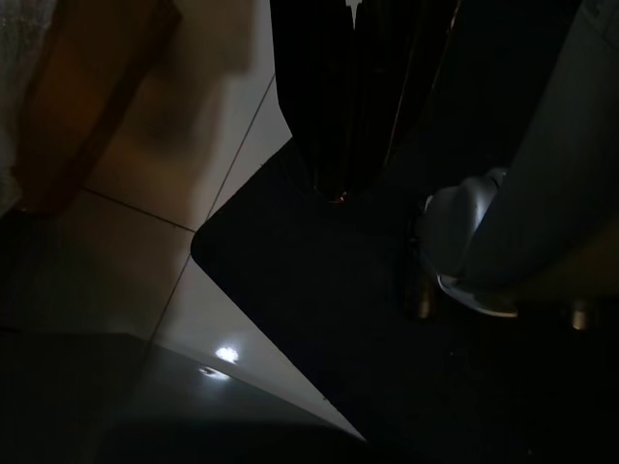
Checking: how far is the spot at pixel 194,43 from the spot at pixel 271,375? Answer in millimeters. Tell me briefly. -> Close to 693 millimeters.
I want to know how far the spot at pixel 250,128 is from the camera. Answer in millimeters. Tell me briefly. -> It's 739 millimeters away.
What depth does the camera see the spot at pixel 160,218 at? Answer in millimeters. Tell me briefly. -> It's 717 millimeters away.
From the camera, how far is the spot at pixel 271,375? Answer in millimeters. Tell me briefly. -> The camera is 646 millimeters from the spot at pixel 271,375.
